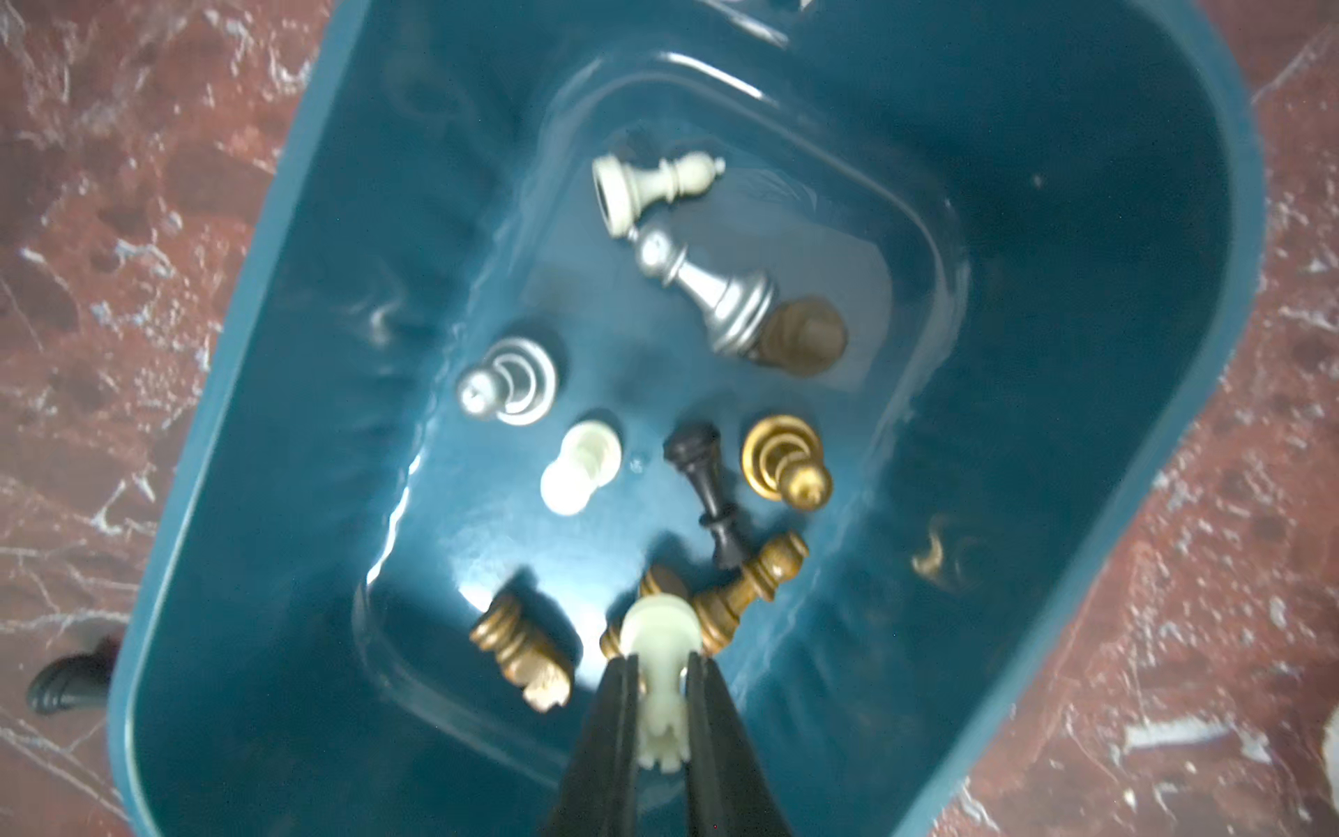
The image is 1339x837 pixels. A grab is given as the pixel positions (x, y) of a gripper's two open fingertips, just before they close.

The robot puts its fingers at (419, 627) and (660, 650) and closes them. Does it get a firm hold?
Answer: No

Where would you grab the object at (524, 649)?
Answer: [[492, 676], [573, 611]]

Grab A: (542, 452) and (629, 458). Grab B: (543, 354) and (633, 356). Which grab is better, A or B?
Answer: A

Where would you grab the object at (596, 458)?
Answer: [[570, 412], [608, 506]]

